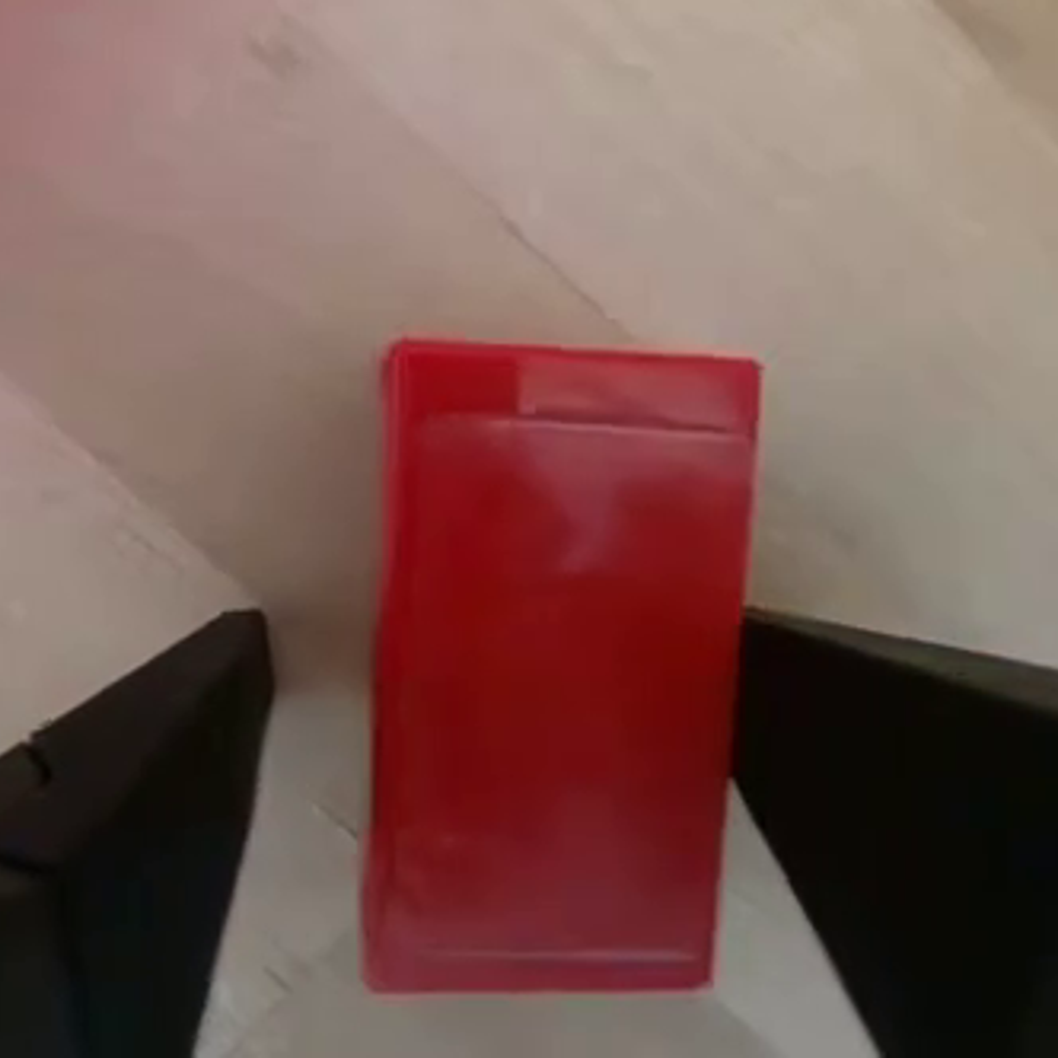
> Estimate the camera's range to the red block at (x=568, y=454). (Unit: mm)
Maybe 91 mm.
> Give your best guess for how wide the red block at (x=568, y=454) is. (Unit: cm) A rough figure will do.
Somewhere near 3 cm.
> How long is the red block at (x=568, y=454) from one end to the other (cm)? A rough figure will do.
around 6 cm
